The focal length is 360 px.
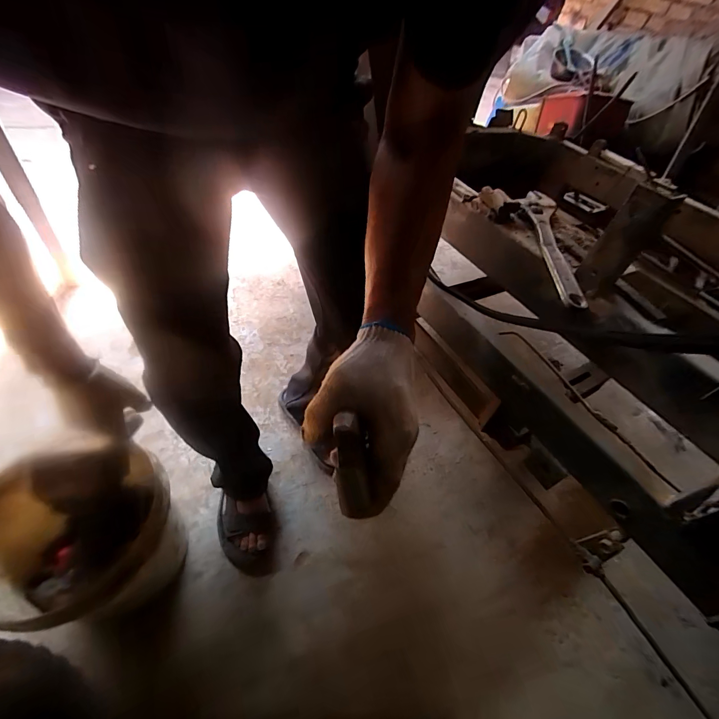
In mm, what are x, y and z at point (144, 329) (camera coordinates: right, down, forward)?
(-258, -37, 428)

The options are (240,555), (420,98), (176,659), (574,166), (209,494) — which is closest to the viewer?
(420,98)

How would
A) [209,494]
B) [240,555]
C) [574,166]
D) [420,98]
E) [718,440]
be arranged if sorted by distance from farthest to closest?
[574,166]
[209,494]
[240,555]
[718,440]
[420,98]

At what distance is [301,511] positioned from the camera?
2.745 feet

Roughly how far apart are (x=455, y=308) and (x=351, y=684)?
72.3cm

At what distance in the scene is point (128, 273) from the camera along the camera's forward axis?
0.41 m

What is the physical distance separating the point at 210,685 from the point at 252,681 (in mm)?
70

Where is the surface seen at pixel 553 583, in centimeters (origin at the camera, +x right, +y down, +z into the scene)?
(41.9, 48.3, 77.0)

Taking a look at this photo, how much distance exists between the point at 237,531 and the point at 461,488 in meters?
0.55

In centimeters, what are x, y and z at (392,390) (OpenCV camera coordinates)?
(2.7, 2.6, 29.0)

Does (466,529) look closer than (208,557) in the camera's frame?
No

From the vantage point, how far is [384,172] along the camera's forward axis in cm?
35.5

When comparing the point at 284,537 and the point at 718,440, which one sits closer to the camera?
the point at 718,440

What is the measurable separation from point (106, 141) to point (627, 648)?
1.18m

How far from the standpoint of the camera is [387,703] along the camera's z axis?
2.085 ft

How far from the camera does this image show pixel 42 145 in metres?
0.71

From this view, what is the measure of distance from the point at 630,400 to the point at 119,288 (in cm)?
145.5

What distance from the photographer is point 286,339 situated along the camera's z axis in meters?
1.21

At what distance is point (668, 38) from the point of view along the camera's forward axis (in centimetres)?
171.3

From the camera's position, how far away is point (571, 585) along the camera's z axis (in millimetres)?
754

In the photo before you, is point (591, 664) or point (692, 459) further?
point (692, 459)

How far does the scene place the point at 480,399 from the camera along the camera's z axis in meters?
0.79

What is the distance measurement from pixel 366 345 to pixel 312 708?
0.71m
